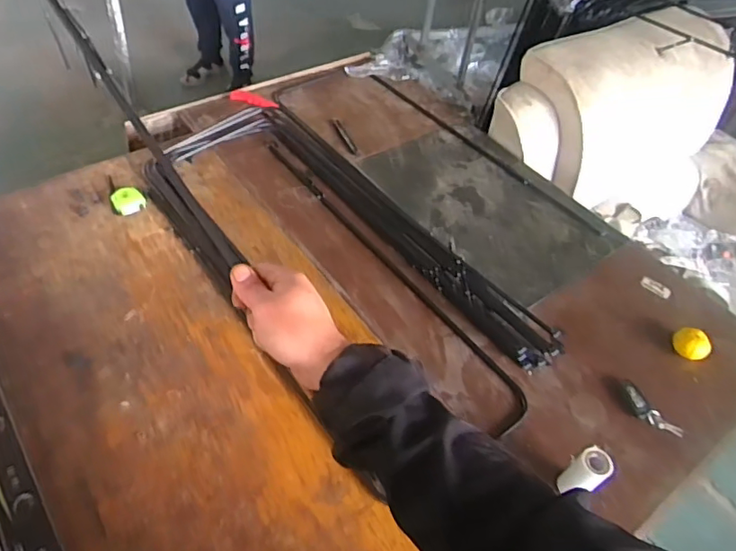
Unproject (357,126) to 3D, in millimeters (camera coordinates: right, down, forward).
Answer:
(-30, -403, 1512)

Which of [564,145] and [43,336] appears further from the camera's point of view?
[564,145]

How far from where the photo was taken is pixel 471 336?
1.094 metres

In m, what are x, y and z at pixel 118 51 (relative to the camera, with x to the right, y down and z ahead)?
(-1.088, -0.975, 2.411)

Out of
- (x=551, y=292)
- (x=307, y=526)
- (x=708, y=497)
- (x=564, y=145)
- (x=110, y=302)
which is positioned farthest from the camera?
(x=708, y=497)

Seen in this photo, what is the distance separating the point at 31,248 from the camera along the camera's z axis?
43.55 inches

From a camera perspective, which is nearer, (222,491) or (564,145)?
(222,491)

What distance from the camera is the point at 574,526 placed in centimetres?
40.7

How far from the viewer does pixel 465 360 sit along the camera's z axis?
42.05 inches

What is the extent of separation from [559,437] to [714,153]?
1.521m

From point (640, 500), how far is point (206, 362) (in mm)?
767

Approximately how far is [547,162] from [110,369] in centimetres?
122.5

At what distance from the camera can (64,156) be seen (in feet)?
7.567

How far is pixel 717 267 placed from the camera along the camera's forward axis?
1889 millimetres

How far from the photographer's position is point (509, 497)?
429 millimetres

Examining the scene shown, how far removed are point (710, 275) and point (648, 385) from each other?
3.181 ft

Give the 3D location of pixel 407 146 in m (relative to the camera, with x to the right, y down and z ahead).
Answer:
(0.104, -0.341, 1.485)

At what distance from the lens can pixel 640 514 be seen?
92.2cm

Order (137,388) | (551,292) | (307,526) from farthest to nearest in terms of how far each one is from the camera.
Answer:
1. (551,292)
2. (137,388)
3. (307,526)

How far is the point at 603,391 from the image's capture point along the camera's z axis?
1.031 metres

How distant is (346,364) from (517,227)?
92.9 cm

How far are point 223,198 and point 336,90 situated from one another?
551 millimetres
